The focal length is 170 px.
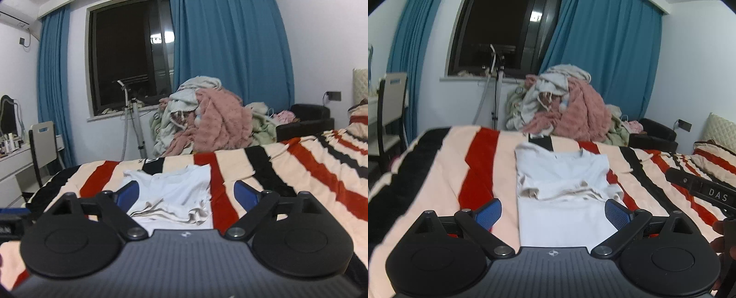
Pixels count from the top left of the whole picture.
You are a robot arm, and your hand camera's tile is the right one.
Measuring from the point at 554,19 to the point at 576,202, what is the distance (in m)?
1.910

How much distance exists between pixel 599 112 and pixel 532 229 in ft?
3.845

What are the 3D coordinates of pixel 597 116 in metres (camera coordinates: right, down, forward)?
(0.337, -0.331, 1.260)

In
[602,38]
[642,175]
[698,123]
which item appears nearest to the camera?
[642,175]

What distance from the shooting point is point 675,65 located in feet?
4.606

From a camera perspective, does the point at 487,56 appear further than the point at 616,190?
Yes

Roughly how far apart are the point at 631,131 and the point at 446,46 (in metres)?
2.006

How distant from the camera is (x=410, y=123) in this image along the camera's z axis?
1.284 m

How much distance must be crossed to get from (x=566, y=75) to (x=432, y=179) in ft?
4.154

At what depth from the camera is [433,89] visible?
133.0cm

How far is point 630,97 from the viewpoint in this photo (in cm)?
186.1

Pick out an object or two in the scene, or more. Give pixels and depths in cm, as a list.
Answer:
- bed (437,165): 36.5 cm

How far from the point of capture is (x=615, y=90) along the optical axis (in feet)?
5.837

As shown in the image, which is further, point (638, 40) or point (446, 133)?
point (638, 40)

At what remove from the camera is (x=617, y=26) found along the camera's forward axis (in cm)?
138.4

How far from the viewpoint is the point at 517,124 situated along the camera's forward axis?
1.277 meters

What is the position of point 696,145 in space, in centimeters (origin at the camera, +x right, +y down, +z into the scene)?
(125.1, -12.2, 110.6)

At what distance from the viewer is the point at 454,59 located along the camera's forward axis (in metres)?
1.339
